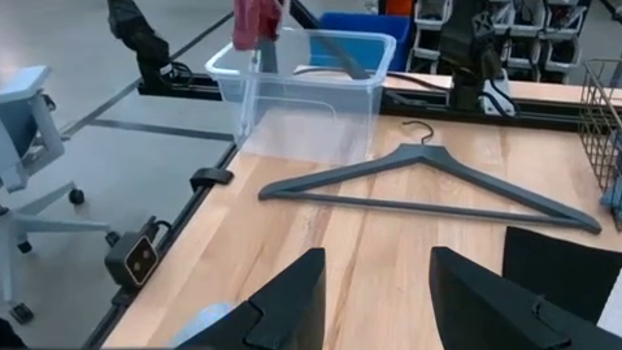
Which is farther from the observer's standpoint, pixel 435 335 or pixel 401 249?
pixel 401 249

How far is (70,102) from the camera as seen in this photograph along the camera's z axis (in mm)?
2953

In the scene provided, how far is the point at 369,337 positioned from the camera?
42.0cm

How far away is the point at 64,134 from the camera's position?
2.601 metres

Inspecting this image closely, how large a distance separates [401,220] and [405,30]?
2135 mm

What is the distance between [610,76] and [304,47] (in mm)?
2751

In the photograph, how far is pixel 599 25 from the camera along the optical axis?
347.1 cm

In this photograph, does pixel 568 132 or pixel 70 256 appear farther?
pixel 70 256

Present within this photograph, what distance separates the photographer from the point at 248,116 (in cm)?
65.2

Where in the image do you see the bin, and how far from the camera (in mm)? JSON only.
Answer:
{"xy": [301, 78], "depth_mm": 573}

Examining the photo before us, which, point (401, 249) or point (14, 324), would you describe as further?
point (14, 324)

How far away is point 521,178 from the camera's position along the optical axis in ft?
1.979

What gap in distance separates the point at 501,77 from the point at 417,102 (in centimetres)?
17.6

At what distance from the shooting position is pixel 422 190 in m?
0.597

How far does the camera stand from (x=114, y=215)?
1962 mm

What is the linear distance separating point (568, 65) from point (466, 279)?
8.622ft

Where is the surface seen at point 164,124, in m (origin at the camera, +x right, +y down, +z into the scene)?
(-0.892, -0.306, 2.633)

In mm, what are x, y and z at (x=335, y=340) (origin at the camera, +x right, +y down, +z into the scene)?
(26, 169, 421)
